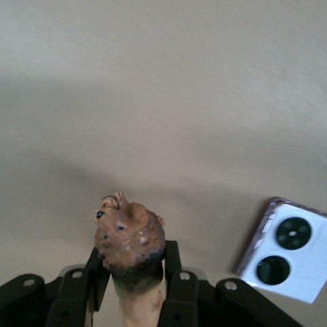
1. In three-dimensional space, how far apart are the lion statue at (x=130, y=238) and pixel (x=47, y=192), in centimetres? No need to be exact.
about 14 centimetres
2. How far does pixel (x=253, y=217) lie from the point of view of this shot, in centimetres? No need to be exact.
about 24 centimetres
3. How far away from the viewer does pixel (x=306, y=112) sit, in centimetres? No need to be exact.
about 22 centimetres
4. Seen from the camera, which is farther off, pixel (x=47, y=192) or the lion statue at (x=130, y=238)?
pixel (x=47, y=192)
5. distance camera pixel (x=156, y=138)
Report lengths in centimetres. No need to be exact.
about 22 centimetres
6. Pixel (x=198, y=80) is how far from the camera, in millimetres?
about 211 millimetres
